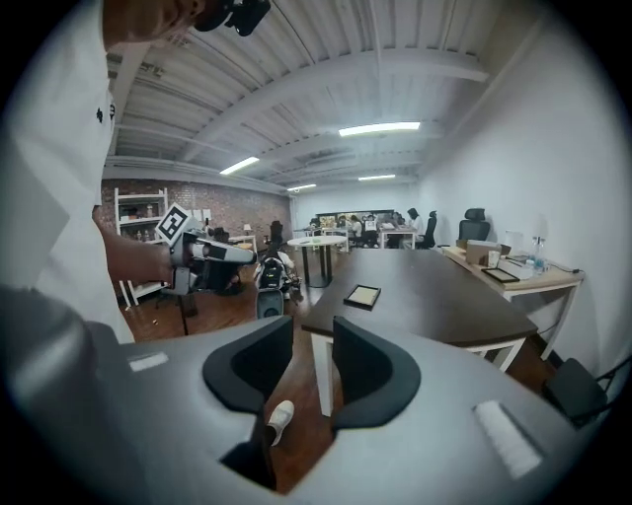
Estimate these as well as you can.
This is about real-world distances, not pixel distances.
The spot at pixel (386,238) and the spot at pixel (367,243) are 2.8ft apart.
The spot at pixel (245,149) has a depth from the camera of 9.3ft.
Seen from the camera, the spot at pixel (427,327) lies at a depth of 1.1ft.
